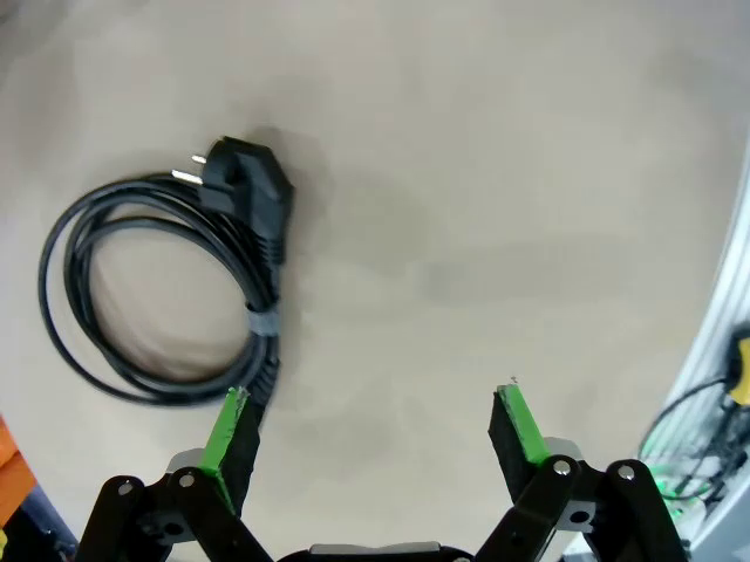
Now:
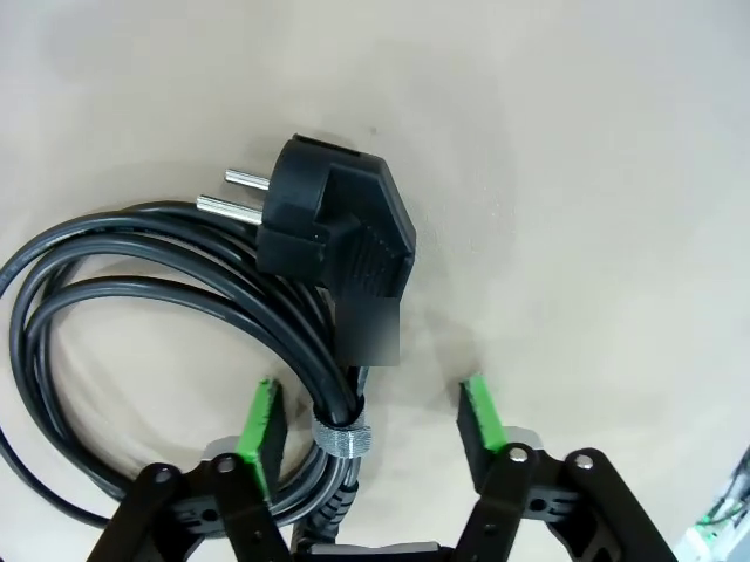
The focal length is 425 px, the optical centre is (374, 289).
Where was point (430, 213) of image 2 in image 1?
[314, 179]
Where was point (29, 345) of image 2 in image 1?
[76, 264]
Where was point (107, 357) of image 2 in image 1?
[126, 271]
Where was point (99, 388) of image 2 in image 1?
[120, 293]
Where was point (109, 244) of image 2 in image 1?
[130, 198]
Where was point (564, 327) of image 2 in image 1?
[419, 259]
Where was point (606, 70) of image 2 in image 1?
[438, 77]
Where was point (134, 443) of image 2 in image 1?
[140, 333]
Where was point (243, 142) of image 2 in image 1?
[206, 139]
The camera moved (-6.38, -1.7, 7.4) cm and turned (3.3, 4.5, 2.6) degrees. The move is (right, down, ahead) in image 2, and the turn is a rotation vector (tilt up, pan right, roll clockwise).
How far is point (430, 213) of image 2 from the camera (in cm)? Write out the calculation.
Match in image 1: (314, 179)
Lens distortion: small
Corrected for the turn = (314, 179) rotated by (-3.3, -4.5, -2.6) degrees = (276, 207)
Disparity in x = 276 - 430 = -154 px
Pixels from centre = 276 - 374 = -98 px
Depth = (focal length * move right - pixels from centre * move ahead) / disparity = (425 * (-6.38) - (-98) * 7.4) / (-154) = (-2711.5 - (-725.2)) / (-154) = -1986.3 / (-154) = 12.9 cm
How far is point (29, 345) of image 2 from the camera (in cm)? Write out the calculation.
Match in image 1: (76, 264)
Lens distortion: too large to triangulate
Depth by eye ~ 12.5 cm
